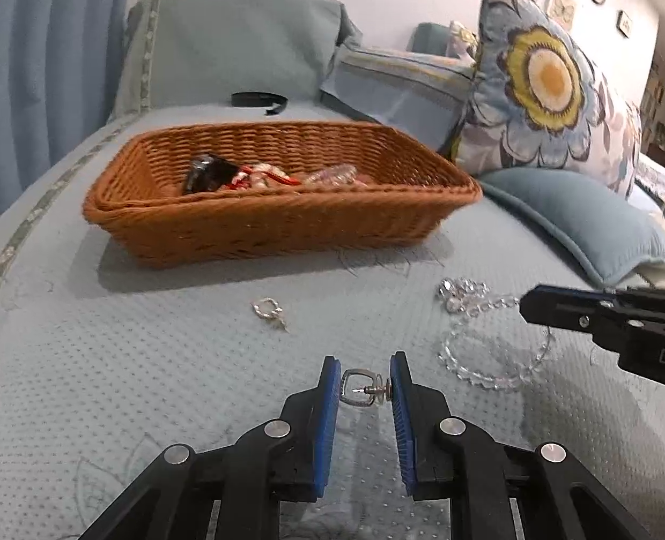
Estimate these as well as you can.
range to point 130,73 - 81.0 cm
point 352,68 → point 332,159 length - 76.8 cm
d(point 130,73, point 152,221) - 109.0 cm
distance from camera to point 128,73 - 80.7 cm
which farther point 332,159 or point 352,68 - Point 352,68
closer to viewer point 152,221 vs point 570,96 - Point 152,221
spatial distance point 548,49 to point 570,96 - 8.8 cm
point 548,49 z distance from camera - 35.0 cm
